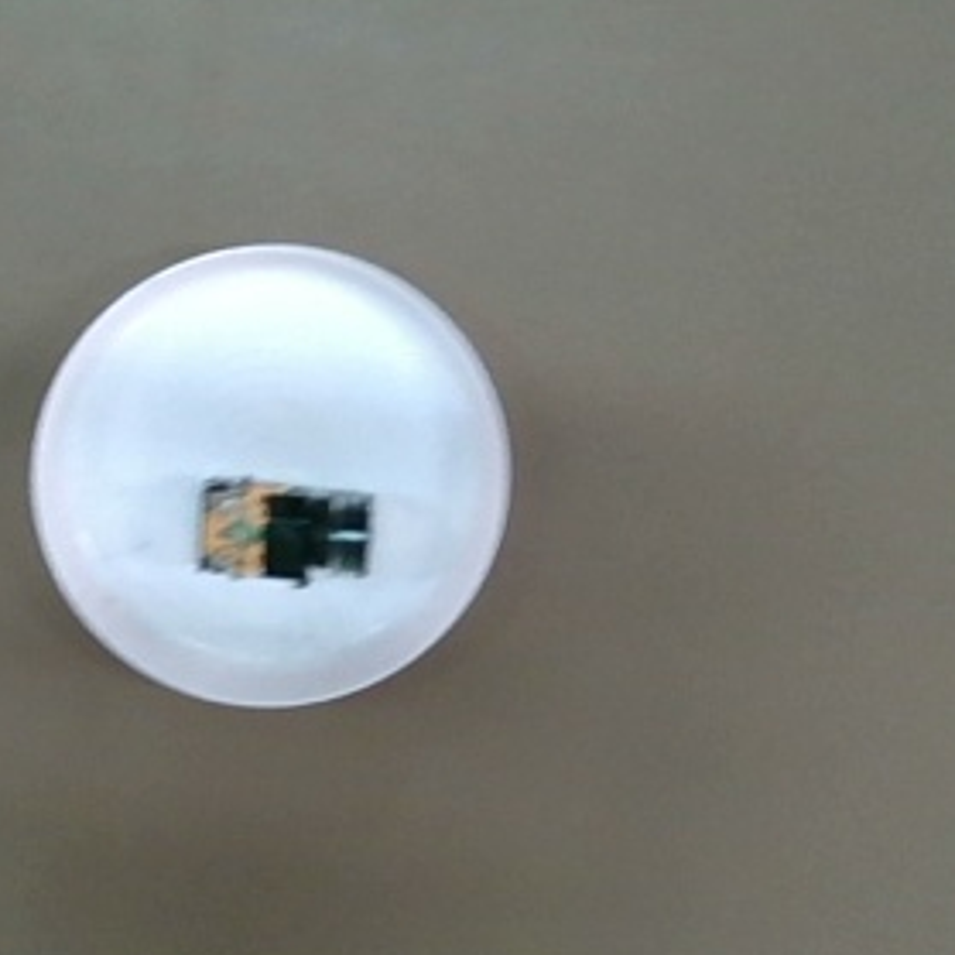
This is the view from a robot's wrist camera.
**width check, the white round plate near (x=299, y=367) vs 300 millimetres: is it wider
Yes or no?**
No

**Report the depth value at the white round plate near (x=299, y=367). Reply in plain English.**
The depth of the white round plate near (x=299, y=367) is 519 millimetres.

